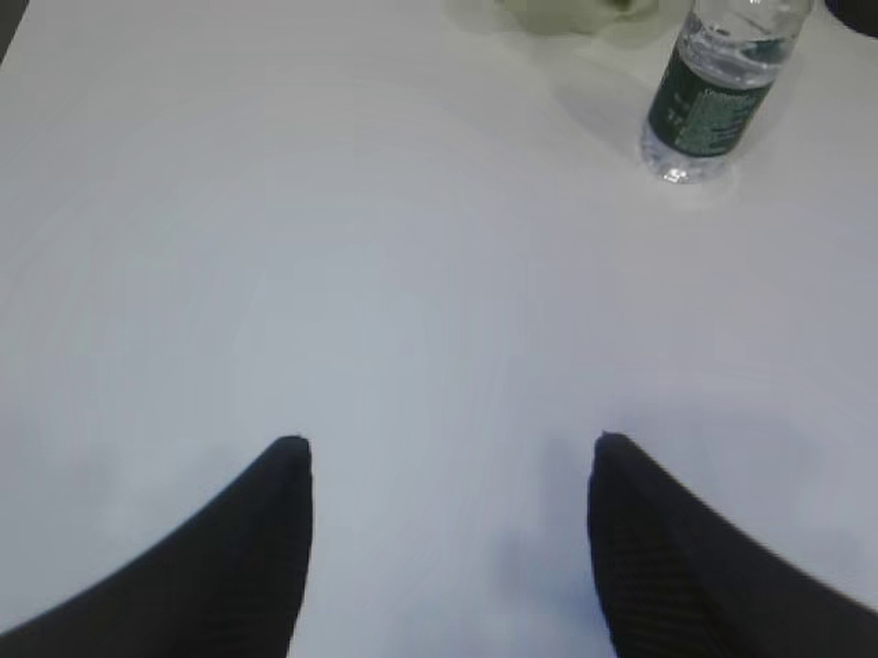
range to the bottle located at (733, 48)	36 centimeters.
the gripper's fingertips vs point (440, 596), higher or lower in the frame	Higher.
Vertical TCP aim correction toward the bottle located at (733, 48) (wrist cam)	Up.
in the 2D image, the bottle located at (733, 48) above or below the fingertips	Above.
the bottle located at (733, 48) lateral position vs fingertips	Right 15 centimeters.
